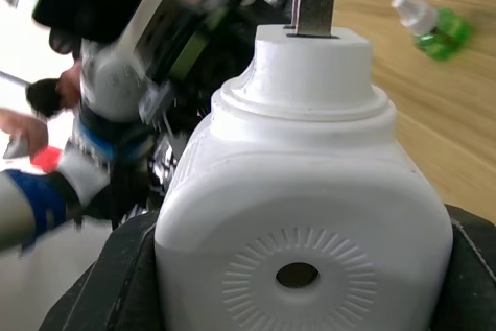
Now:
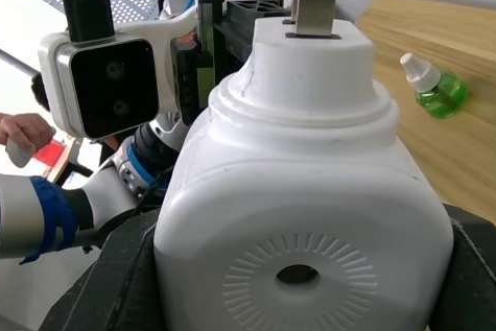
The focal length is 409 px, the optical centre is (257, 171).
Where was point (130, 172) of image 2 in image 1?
moved
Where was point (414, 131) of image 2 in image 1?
[416, 78]
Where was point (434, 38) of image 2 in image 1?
out of view
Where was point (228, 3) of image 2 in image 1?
moved
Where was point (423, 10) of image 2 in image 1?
out of view
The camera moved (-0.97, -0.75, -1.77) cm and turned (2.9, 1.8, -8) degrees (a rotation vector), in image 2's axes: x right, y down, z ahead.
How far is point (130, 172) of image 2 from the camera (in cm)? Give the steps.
In image 1: it moved, so can't triangulate
Estimated depth ≈ 34.5 cm
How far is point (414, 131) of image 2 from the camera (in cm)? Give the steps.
In image 1: (416, 78)
Lens distortion: small
Corrected for the turn = (416, 78) rotated by (-2.9, -1.8, 8) degrees = (410, 122)
Parallax in y = 122 - 131 = -9 px, too small to triangulate
Estimated depth ≈ 44.3 cm
